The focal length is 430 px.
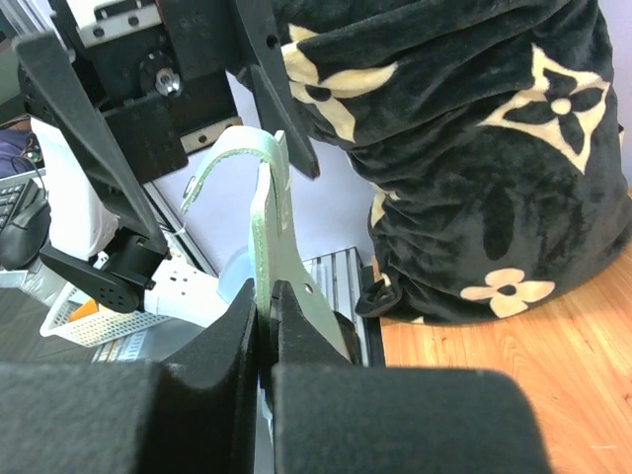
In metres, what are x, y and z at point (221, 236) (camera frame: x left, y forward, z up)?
(0.187, 0.827, 0.001)

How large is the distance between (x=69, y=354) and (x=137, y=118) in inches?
101.87

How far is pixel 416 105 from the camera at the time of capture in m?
0.439

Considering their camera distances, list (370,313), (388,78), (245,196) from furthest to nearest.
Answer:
(245,196) > (370,313) > (388,78)

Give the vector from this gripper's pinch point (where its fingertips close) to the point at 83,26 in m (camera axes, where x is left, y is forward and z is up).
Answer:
(0.106, 0.065, 0.130)

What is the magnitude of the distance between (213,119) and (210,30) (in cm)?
5.6

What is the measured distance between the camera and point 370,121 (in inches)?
18.68

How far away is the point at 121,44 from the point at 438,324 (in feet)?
1.811

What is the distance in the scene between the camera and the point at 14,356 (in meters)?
2.550

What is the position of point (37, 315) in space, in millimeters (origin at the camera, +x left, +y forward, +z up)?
(1969, 2853, -555)

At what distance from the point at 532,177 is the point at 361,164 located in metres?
0.200

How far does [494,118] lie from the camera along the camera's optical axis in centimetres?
44.7

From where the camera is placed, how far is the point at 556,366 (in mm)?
532

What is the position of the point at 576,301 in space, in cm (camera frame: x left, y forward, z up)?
(-34.5, 58.7, -8.6)

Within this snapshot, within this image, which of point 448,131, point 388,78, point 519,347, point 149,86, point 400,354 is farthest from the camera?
point 400,354

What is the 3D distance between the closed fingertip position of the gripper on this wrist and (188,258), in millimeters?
710

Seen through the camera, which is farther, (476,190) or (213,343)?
(476,190)

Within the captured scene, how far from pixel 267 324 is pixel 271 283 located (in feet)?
0.075

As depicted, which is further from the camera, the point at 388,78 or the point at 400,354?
the point at 400,354

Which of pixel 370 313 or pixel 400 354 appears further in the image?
pixel 370 313

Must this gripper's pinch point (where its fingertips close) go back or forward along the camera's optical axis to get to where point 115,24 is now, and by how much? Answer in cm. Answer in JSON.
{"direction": "forward", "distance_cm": 7.2}

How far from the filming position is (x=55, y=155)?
37.7cm

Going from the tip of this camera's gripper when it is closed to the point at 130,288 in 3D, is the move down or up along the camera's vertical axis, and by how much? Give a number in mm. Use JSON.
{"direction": "down", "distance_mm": 41}

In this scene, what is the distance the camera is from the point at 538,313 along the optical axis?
59.3cm

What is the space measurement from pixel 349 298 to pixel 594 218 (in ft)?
1.232

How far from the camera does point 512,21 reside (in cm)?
39.4

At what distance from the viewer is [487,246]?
1.720ft
